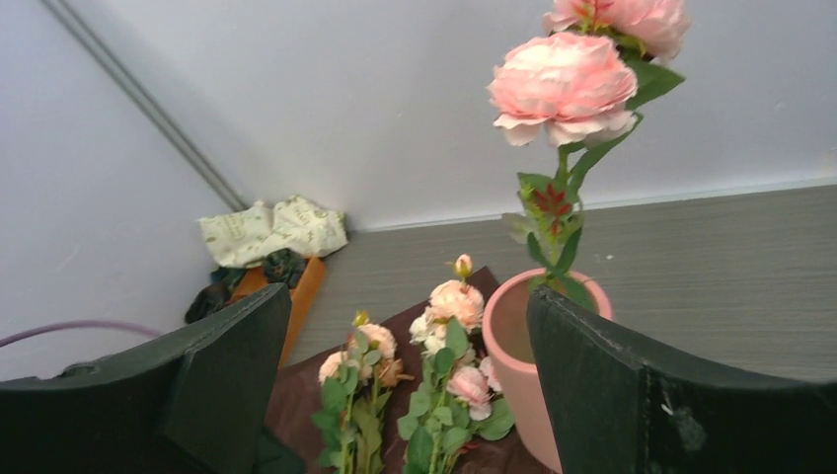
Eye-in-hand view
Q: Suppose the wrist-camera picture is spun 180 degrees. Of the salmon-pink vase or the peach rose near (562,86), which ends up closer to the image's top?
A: The salmon-pink vase
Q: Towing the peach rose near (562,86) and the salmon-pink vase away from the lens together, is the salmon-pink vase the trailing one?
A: No
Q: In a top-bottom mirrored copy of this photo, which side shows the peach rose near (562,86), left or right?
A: Right
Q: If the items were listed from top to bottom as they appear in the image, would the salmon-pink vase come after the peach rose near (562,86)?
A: Yes
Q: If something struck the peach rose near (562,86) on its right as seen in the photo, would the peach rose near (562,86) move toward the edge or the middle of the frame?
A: The middle
